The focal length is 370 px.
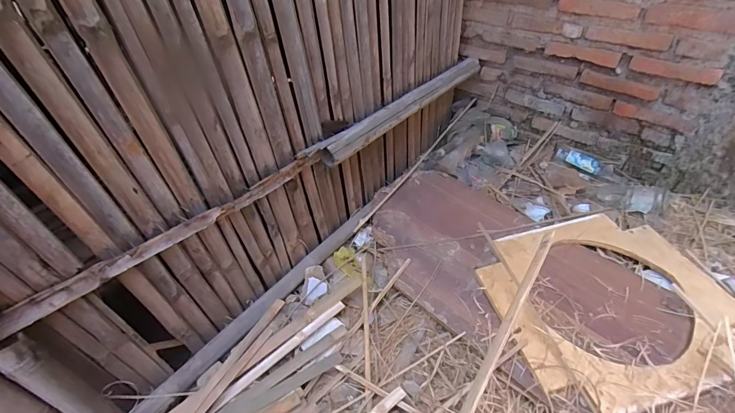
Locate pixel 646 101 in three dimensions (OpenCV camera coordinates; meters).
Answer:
(0.791, -0.297, 1.054)

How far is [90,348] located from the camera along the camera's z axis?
655 millimetres

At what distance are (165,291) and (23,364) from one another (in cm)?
22.5

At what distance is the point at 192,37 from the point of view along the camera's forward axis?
612mm

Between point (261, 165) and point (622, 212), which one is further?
point (622, 212)

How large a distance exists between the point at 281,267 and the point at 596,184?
99.3 centimetres

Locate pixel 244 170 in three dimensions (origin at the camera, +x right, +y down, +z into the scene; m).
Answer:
(-0.254, -0.075, 0.769)

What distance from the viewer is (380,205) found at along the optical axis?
113.0cm

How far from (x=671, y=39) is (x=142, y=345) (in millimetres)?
1407

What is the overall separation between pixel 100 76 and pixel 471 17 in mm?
1129

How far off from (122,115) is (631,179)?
4.460ft

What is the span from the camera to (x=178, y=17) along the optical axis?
1.920ft

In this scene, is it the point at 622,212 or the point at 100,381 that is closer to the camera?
the point at 100,381

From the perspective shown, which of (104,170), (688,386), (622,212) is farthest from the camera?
(622,212)

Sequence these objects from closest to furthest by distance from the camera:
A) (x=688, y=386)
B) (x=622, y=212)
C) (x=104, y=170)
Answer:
(x=104, y=170)
(x=688, y=386)
(x=622, y=212)

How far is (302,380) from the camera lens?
783mm

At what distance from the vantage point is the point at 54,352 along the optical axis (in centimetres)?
60.0

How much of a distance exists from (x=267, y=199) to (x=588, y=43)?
100.6 cm

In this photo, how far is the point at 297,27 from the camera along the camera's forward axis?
744 mm

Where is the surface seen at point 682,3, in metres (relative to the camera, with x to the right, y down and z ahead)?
(0.763, -0.492, 0.903)

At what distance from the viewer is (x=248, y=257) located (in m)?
0.865

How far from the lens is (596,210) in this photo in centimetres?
105.4

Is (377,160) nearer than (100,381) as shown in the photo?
No
